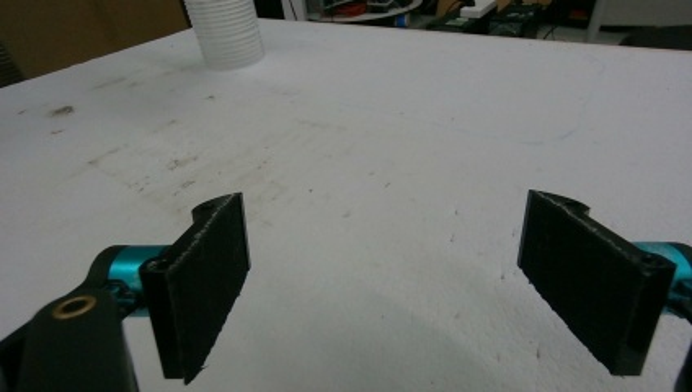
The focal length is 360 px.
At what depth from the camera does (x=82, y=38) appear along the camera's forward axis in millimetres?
1610

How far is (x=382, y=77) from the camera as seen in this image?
13.09 inches

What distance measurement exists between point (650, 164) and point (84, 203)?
336 millimetres

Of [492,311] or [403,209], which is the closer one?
[492,311]

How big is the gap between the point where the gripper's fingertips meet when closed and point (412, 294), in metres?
0.053

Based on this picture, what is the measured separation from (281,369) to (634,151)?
0.225 m

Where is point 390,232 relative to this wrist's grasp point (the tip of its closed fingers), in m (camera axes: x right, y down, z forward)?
(0.014, 0.012, 0.063)

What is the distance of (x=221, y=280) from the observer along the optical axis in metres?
0.082

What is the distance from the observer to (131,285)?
0.069 m

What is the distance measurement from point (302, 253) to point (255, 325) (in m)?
0.040

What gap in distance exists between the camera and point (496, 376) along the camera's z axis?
11.9cm

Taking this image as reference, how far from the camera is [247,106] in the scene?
31.2cm

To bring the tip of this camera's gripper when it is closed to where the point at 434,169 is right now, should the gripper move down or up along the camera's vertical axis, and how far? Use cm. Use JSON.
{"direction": "up", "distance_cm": 2.2}

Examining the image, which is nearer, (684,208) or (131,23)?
(684,208)

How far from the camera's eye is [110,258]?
0.073 m

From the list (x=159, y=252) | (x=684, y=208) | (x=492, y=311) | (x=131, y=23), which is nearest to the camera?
(x=159, y=252)

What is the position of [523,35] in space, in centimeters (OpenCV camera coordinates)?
(71.9, -65.0, 142.8)

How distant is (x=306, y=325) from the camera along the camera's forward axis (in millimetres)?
141

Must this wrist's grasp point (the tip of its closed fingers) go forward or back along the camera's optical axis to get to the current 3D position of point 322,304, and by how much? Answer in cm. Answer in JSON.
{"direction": "forward", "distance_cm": 3.6}

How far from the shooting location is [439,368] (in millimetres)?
123

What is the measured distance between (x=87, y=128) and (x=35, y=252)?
0.542 ft

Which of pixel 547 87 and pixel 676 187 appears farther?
pixel 547 87

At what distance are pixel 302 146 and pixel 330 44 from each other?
233 mm

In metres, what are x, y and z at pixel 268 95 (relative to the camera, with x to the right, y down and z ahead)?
(-0.071, -0.092, 0.327)

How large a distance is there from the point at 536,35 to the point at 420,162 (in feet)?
5.667

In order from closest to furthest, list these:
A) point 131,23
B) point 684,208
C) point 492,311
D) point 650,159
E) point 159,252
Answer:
1. point 159,252
2. point 492,311
3. point 684,208
4. point 650,159
5. point 131,23

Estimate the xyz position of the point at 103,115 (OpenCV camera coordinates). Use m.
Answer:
(-0.230, -0.077, 0.335)
